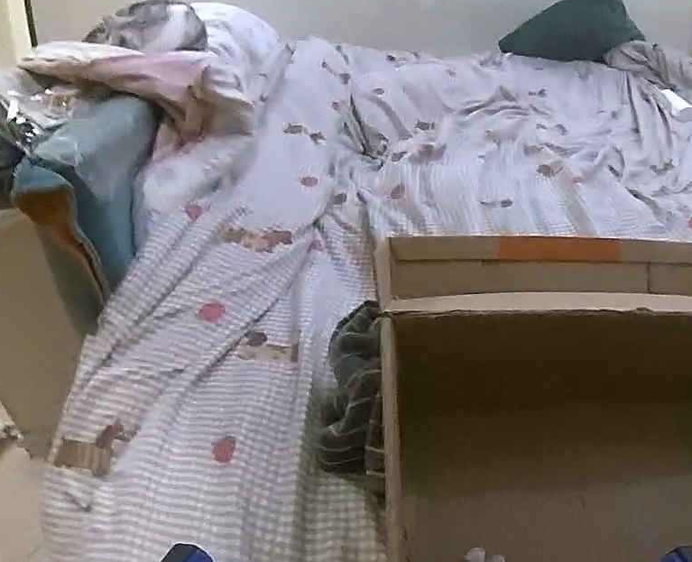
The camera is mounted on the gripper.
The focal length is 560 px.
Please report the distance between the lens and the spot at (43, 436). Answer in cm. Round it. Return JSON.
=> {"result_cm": 96}
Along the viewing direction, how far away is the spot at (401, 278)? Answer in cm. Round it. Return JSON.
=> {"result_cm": 43}
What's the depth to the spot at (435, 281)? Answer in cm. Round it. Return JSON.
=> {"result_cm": 43}
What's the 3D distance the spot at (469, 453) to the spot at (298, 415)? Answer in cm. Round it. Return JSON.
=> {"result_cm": 14}
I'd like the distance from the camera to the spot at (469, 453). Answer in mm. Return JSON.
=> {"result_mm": 314}
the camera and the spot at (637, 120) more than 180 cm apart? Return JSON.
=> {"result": false}
